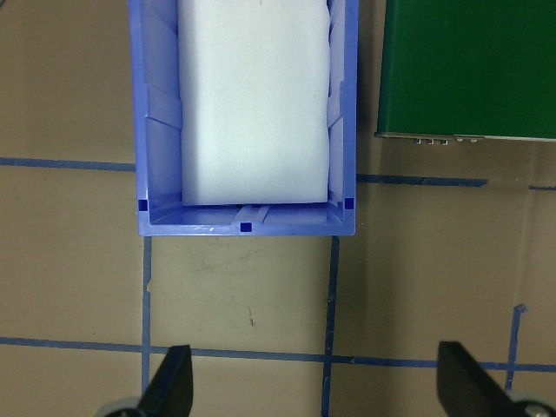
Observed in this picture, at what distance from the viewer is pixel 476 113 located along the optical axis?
0.421 m

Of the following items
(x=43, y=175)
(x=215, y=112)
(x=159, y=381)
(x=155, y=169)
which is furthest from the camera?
(x=43, y=175)

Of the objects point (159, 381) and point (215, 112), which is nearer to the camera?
point (159, 381)

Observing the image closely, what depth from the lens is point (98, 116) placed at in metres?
0.499

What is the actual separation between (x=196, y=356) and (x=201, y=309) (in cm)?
6.3

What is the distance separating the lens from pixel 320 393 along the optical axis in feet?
1.723

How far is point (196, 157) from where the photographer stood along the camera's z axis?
1.527ft

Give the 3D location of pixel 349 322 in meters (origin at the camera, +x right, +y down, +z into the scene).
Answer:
(0.087, 0.146, 0.515)

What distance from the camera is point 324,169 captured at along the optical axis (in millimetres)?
467

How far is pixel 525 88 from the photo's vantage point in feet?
1.370

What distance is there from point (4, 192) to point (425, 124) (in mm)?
515

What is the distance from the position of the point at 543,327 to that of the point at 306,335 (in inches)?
11.89

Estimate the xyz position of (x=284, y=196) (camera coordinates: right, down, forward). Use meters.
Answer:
(0.004, -0.014, 0.468)

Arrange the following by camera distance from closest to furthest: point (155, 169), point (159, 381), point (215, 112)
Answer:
point (159, 381) → point (155, 169) → point (215, 112)

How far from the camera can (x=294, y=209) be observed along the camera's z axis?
0.463 m

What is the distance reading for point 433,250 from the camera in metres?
0.504

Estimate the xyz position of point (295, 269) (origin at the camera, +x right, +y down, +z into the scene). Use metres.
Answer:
(0.018, 0.077, 0.510)

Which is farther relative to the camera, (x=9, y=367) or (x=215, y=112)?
(x=9, y=367)

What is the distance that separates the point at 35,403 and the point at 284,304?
0.363m

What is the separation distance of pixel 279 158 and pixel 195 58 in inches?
5.78

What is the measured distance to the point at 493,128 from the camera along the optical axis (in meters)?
0.422

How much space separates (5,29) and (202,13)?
25.4 cm

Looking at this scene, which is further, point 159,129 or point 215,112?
point 215,112
